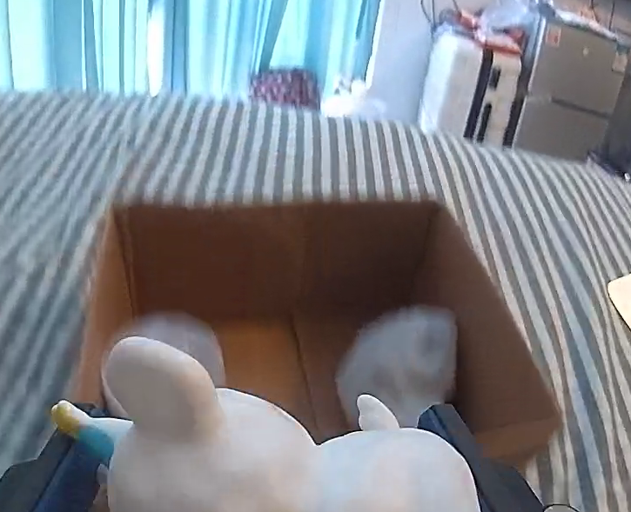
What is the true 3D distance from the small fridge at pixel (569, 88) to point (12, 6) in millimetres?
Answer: 1807
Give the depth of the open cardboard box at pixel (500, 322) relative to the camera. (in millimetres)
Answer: 283
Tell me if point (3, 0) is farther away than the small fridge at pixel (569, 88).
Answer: no
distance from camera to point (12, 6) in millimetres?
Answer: 965
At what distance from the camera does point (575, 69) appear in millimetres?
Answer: 1733
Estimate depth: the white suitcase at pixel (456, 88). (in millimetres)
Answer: 1789
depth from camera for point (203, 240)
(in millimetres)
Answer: 332
